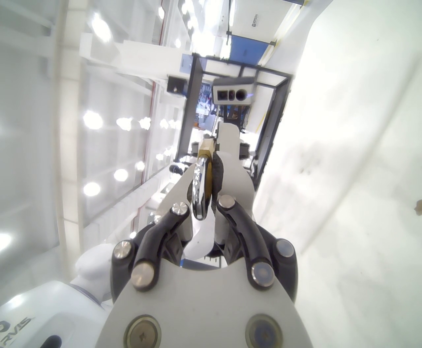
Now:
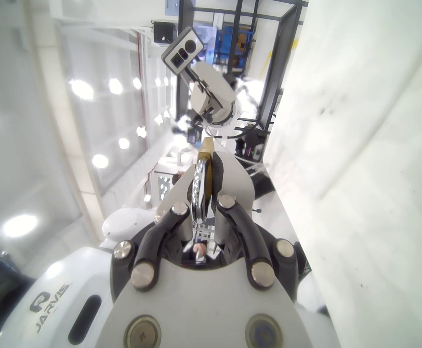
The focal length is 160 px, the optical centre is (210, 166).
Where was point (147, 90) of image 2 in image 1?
[154, 129]
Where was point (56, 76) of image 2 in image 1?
[71, 105]
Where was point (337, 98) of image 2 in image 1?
[313, 161]
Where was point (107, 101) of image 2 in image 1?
[113, 134]
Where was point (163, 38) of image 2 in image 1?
[175, 89]
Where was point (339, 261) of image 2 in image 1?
[316, 324]
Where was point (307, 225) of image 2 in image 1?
hidden
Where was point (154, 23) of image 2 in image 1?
[169, 77]
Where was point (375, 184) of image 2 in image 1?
[346, 244]
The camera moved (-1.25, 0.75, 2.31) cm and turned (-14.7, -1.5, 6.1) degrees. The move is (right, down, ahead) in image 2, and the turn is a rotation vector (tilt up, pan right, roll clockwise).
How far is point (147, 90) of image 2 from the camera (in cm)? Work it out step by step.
Same point in image 1: (154, 129)
Lens distortion: small
Without the rotation = (154, 129) rotated by (14.7, 1.5, -6.1) degrees = (147, 89)
Parallax in y = 89 − 90 = -1 px, too small to triangulate
Depth ≈ 428.6 cm
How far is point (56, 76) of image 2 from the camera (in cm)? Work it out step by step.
Same point in image 1: (71, 105)
Lens distortion: too large to triangulate
Depth ≈ 206.2 cm
